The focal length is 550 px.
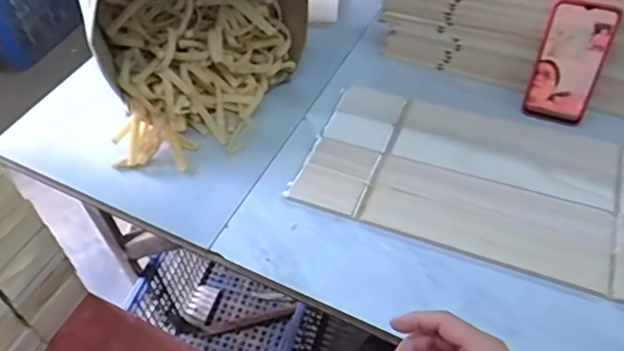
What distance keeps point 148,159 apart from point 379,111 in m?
0.336

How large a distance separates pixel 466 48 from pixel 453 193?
238mm

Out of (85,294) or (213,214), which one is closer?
(213,214)

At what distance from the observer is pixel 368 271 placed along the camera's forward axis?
2.084 feet

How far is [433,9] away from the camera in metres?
0.779

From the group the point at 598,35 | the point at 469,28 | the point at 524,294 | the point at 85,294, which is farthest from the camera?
the point at 85,294

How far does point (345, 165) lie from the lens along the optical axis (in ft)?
2.419

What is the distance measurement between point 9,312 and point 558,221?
73.6 cm

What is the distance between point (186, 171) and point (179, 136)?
0.057 m

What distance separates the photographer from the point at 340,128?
0.778 m

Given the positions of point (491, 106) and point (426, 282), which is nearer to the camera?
point (426, 282)

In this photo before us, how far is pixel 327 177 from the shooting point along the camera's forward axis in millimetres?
724

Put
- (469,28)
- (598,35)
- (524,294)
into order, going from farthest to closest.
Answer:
(469,28), (598,35), (524,294)

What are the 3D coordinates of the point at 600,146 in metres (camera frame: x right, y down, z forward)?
(0.376, -0.038, 0.732)

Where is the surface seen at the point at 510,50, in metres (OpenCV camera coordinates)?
(0.275, -0.174, 0.770)

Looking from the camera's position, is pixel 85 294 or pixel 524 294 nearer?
pixel 524 294

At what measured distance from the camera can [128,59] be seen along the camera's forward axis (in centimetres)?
74.7

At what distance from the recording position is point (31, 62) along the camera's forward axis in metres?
2.065

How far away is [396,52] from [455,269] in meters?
0.376

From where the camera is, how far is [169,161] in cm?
76.4

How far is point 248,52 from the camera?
2.633 feet

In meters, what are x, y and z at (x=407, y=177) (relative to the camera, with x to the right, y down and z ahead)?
(0.122, 0.003, 0.704)

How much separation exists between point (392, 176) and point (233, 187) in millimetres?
208
